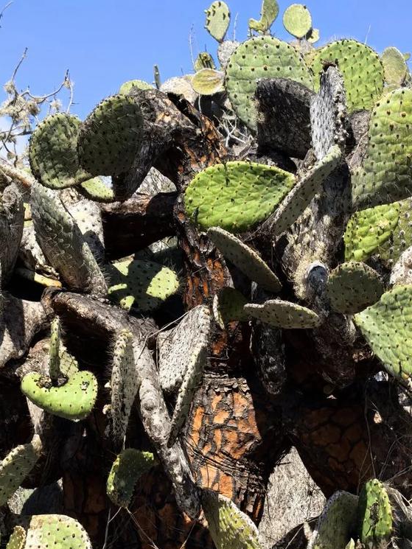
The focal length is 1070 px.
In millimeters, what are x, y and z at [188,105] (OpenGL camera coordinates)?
(-47, 447, -2826)

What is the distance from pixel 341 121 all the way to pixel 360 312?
0.43 m

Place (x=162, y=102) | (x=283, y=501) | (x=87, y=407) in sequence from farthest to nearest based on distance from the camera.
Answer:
(x=283, y=501) → (x=162, y=102) → (x=87, y=407)

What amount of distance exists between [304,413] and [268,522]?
2.07m

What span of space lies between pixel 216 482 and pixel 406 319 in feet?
2.22

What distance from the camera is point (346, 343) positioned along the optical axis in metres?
2.52

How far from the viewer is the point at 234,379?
108 inches

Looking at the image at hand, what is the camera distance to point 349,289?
7.81 feet

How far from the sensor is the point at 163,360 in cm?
256

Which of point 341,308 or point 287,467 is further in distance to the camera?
point 287,467

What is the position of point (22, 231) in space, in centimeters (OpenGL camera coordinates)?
(-46, 11, -269)

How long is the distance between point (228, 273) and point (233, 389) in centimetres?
30

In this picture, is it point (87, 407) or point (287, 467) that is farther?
point (287, 467)

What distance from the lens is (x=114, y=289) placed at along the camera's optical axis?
297 cm

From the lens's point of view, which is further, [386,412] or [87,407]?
[386,412]

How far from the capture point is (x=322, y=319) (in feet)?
8.08

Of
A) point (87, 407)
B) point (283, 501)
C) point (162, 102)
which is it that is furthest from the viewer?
point (283, 501)

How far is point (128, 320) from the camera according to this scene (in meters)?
2.64

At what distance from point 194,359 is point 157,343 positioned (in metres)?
0.30

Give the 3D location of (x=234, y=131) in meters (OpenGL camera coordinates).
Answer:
(0.18, 0.89, -6.65)

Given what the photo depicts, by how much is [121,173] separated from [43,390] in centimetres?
62

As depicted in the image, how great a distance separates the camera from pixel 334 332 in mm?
2495

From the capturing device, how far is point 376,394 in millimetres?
2874
